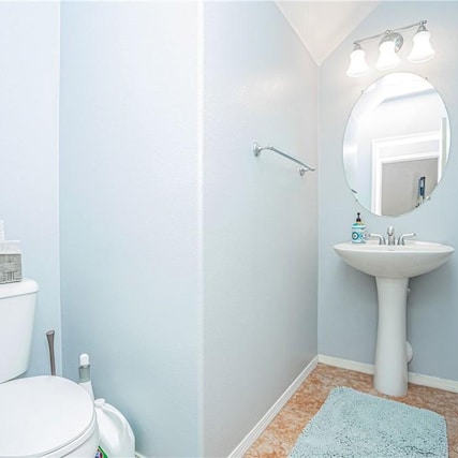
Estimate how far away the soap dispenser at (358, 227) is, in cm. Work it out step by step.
Endpoints: (358, 212), (358, 243)
Actual size: about 19.0 cm
Apparent size = 243 - 212 = 31 px
Focal length: about 310 px
Depth = focal length * actual size / apparent size = 310 * 19.0 / 31 = 190.0 cm
